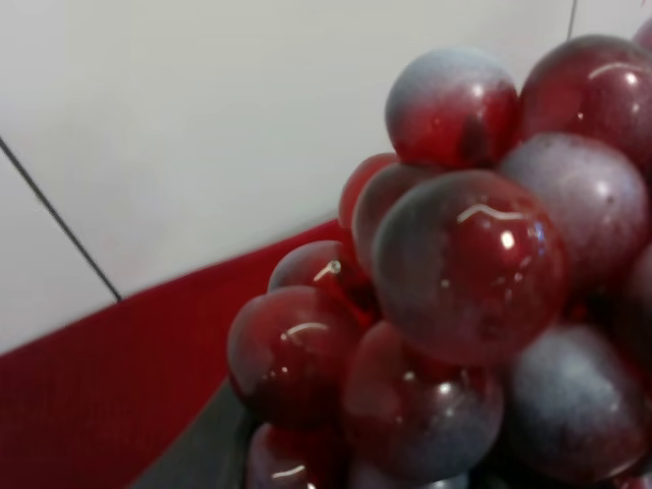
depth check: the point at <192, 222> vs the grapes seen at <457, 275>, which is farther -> point at <192, 222>
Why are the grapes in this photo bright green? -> They aren't green; they are dark red with a greyish, cloudy coating in places.
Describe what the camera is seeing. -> A close-up of shiny, dark red grapes, possibly artificial, fills the right side of the view. Behind them are a red area and a pale surface with thin dark lines. A dark grey shape shows at the bottom edge.
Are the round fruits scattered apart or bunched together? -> Bunched together
